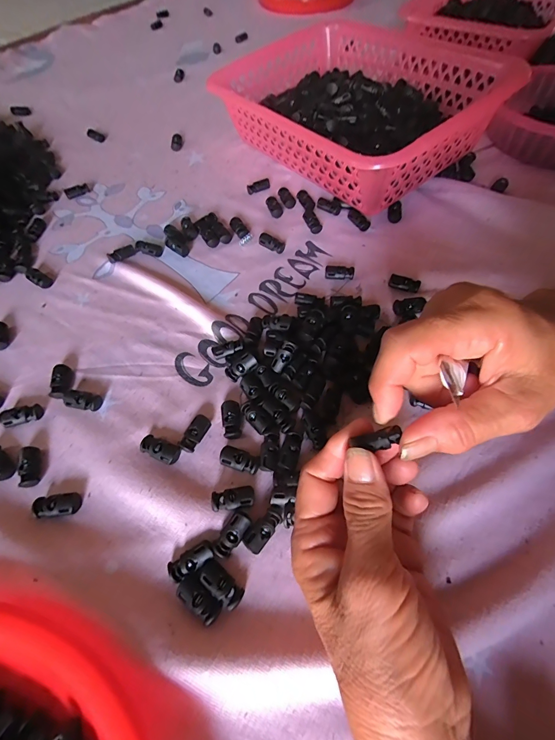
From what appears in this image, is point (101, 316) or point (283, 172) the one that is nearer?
point (101, 316)

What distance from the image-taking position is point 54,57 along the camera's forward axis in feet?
2.062

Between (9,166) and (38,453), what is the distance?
37.8cm

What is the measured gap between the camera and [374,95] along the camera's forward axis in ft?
1.220

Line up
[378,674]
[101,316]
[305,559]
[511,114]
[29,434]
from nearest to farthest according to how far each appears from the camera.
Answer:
[378,674] < [305,559] < [29,434] < [101,316] < [511,114]

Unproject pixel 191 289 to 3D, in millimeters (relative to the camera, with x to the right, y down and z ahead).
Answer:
(-83, -78, 332)

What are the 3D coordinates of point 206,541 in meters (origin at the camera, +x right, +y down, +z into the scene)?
(-0.045, 0.107, 0.215)

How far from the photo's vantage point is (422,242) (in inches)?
13.64

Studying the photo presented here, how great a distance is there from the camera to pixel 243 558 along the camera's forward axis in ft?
0.707

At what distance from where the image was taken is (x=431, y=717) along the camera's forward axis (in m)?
0.129

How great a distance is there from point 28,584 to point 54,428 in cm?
10.5

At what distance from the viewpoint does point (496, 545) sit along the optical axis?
0.697 ft

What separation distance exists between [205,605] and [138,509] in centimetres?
7.4

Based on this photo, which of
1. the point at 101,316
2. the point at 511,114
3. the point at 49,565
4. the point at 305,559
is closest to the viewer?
the point at 305,559

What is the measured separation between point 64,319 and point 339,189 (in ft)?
0.991

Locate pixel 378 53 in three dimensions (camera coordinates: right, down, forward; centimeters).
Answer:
(12.1, -38.2, 41.4)

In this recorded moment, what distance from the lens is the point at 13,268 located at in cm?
34.8

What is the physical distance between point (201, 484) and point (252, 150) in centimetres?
42.6

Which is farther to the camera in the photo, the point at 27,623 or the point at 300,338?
the point at 300,338

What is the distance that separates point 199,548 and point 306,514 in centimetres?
7.5

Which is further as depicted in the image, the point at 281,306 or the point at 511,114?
the point at 511,114

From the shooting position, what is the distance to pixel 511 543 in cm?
21.3

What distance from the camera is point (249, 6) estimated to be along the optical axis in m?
0.730
